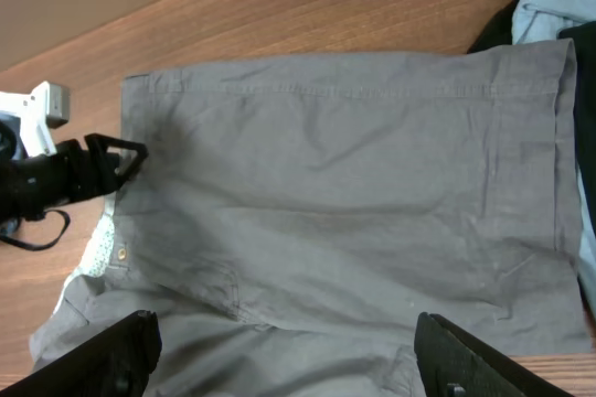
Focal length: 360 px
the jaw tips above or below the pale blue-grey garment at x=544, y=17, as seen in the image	below
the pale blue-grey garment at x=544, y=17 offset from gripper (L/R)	23 centimeters right
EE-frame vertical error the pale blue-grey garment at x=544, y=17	9 centimeters up
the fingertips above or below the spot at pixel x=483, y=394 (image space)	above
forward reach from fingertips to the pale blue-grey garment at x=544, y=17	29 centimeters
